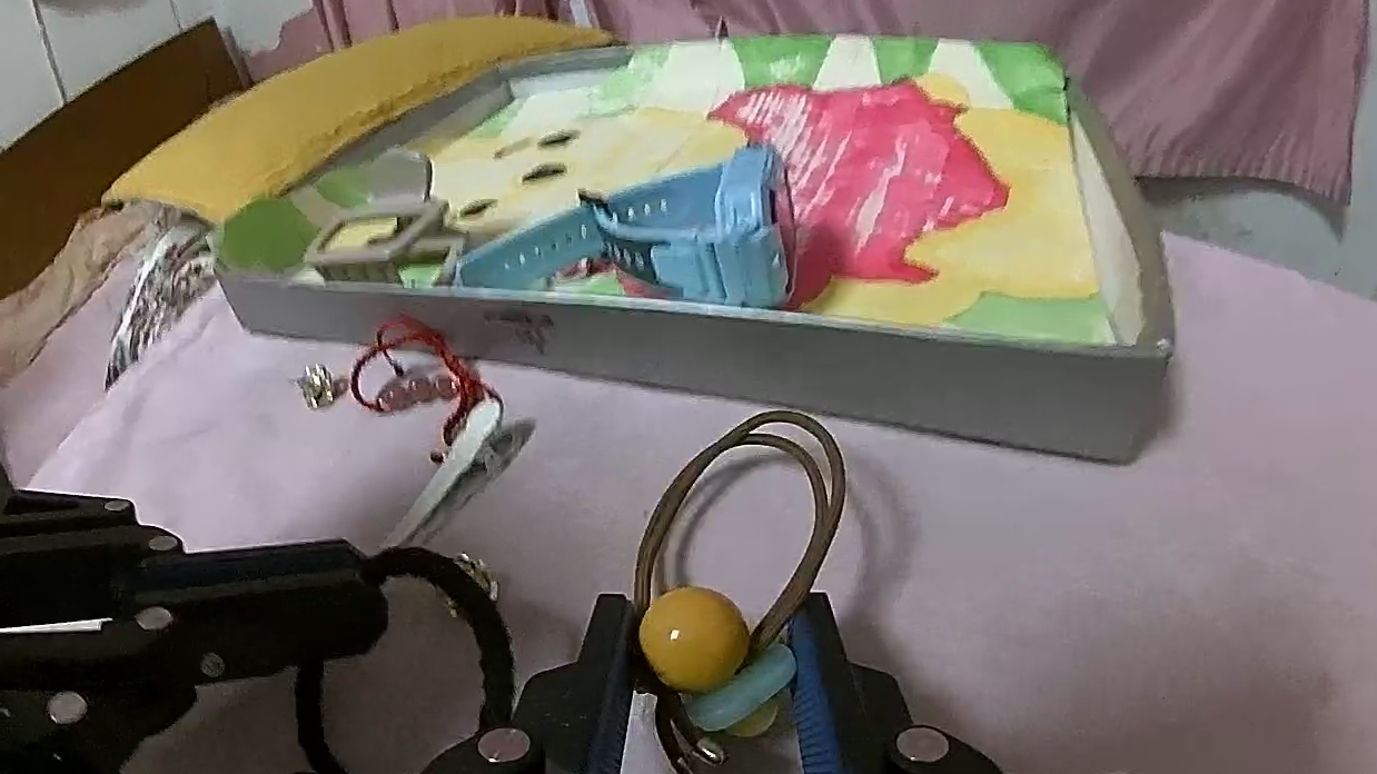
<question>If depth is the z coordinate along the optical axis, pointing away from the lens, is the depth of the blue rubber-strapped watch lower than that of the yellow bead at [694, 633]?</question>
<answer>no</answer>
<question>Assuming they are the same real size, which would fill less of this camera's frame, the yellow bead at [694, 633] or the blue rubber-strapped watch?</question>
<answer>the blue rubber-strapped watch</answer>
